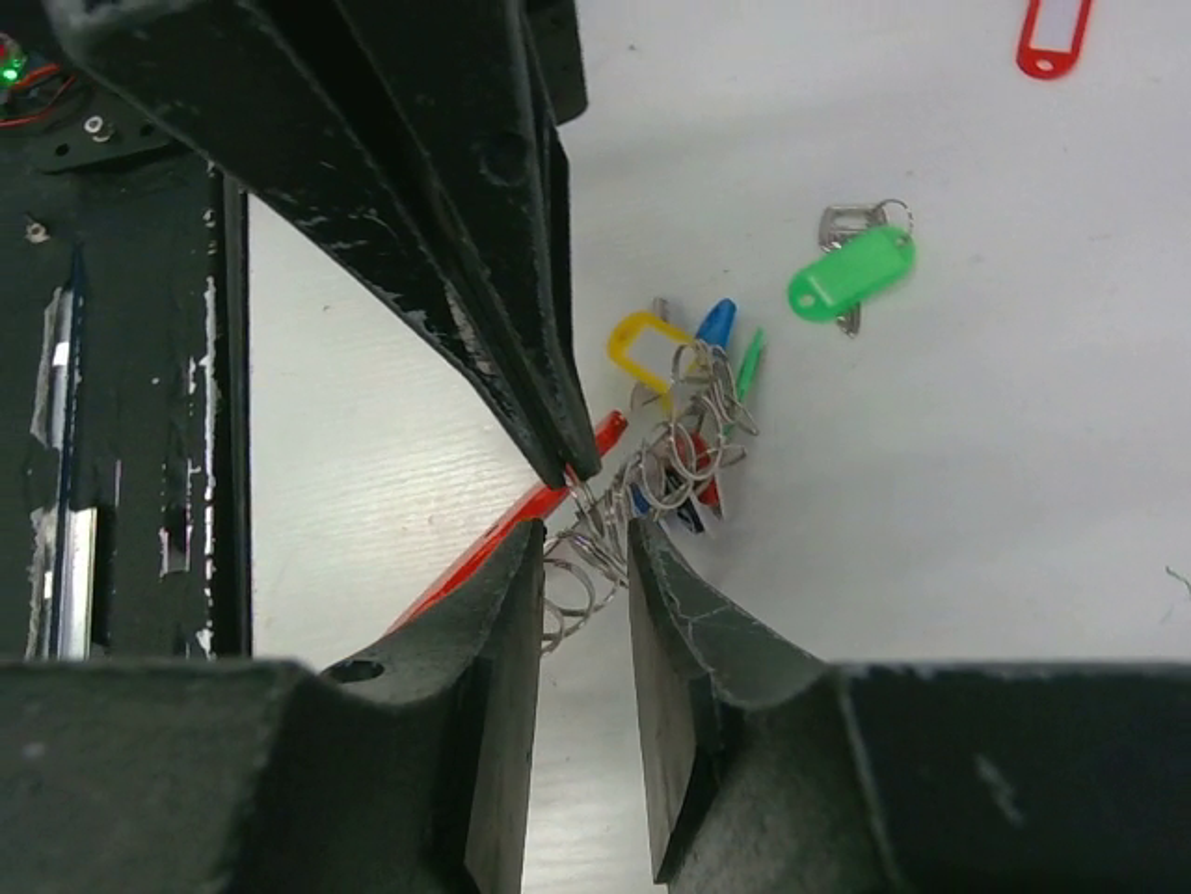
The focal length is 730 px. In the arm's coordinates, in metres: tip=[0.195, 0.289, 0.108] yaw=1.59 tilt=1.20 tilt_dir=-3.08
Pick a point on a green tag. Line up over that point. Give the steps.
Green tag: pixel (866, 265)
Going straight down, the gripper lands at: (619, 589)
Gap right in the image ~ 0.090 m
Gap up in the image ~ 0.111 m
Image right, in the arm's axes = (cos(yaw), sin(yaw)) = (cos(1.59), sin(1.59)) = (-0.019, 1.000)
Image up, in the arm's axes = (-sin(yaw), cos(yaw)) = (-1.000, -0.019)
Move = gap right * image right + gap up * image up = 0.090 * (-0.019, 1.000) + 0.111 * (-1.000, -0.019) = (-0.113, 0.088) m
New position = tip + move = (0.195, 0.289) + (-0.113, 0.088) = (0.082, 0.377) m
Distance to move = sqrt((-0.113)**2 + 0.088**2) = 0.143 m
Lined up already (within 0.02 m)? 0.143 >= 0.02, so no
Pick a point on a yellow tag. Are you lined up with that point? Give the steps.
Yellow tag: pixel (642, 343)
Going straight down, the gripper lands at: (619, 589)
Gap right in the image ~ 0.010 m
Gap up in the image ~ 0.089 m
Image right, in the arm's axes = (cos(yaw), sin(yaw)) = (cos(1.59), sin(1.59)) = (-0.019, 1.000)
Image up, in the arm's axes = (-sin(yaw), cos(yaw)) = (-1.000, -0.019)
Move = gap right * image right + gap up * image up = 0.010 * (-0.019, 1.000) + 0.089 * (-1.000, -0.019) = (-0.089, 0.008) m
New position = tip + move = (0.195, 0.289) + (-0.089, 0.008) = (0.106, 0.297) m
Distance to move = sqrt((-0.089)**2 + 0.008**2) = 0.089 m
Lined up (within 0.02 m)? 0.089 >= 0.02, so no
